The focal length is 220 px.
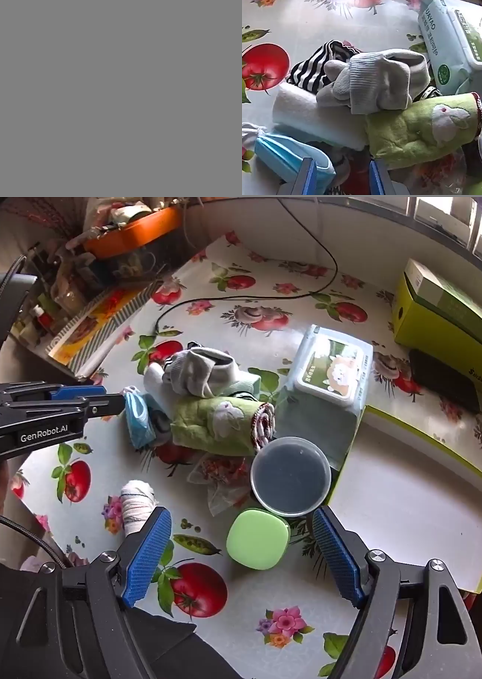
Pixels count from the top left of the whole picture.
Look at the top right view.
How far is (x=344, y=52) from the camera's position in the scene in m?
0.22

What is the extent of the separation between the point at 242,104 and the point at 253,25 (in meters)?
0.12

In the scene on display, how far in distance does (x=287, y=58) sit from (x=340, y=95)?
11.6 cm

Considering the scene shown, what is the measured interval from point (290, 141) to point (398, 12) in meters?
0.24

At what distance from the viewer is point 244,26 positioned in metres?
0.28

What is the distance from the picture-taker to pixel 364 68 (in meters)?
0.19

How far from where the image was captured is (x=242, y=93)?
24.1 centimetres

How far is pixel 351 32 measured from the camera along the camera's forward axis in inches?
11.66

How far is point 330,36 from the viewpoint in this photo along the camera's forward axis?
0.29 metres

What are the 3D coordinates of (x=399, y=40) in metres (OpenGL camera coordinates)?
(0.052, 0.079, -0.302)

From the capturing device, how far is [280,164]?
19.5 centimetres

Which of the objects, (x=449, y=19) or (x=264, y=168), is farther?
(x=449, y=19)

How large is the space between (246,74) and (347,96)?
14.8 cm

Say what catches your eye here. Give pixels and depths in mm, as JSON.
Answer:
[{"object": "blue face mask", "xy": [289, 159], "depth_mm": 193}, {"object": "striped cloth", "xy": [314, 68], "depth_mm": 222}, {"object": "green rabbit towel", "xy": [423, 130], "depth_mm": 198}, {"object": "pale rolled towel", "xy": [314, 115], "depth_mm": 209}]

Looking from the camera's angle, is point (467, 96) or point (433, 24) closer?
point (467, 96)

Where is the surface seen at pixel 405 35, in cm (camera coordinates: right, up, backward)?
(6.3, 8.9, -30.7)

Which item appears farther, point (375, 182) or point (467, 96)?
point (467, 96)

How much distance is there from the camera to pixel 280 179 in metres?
0.21
